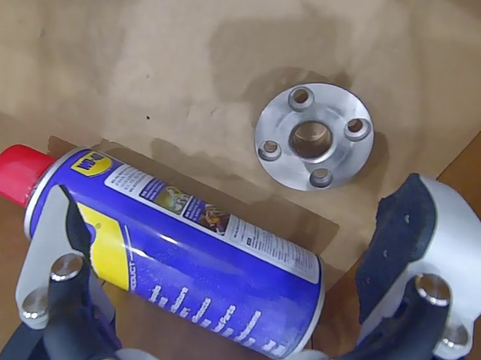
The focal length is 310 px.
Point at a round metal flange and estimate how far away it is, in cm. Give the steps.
Location: (315, 135)
Opposite edges: (255, 136), (373, 136)
Size in pixels = 373 - 255 = 118 px
True size ~ 5.6 cm
Distance from the camera = focal length * true size / size in pixels = 310 * 5.6 / 118 = 14.7 cm
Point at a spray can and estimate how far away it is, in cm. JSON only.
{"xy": [177, 249], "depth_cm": 15.3}
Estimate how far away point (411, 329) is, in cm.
6.8
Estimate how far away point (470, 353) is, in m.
0.11
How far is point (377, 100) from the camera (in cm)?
15.5
